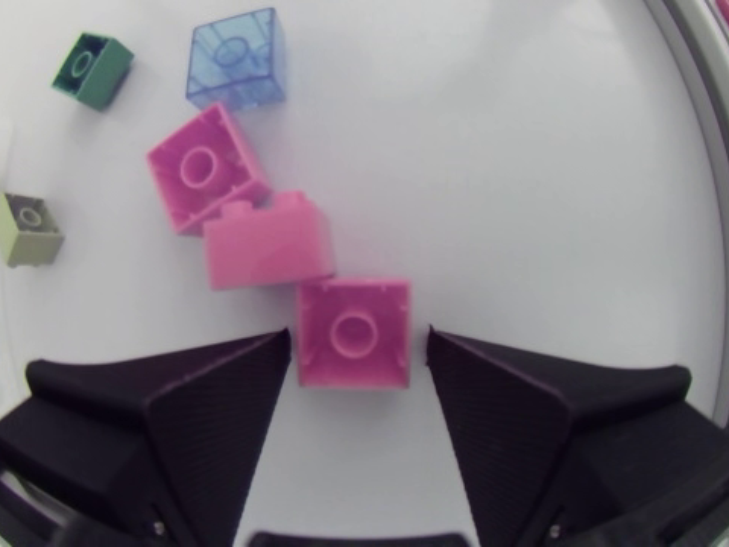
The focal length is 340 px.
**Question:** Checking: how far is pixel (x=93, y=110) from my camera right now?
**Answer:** 11.3cm.

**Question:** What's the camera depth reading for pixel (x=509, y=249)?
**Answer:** 11.4cm.

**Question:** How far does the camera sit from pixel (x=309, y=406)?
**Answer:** 11.8cm.

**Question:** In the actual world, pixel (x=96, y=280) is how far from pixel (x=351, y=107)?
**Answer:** 13.0cm.

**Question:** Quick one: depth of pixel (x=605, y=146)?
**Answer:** 11.1cm.

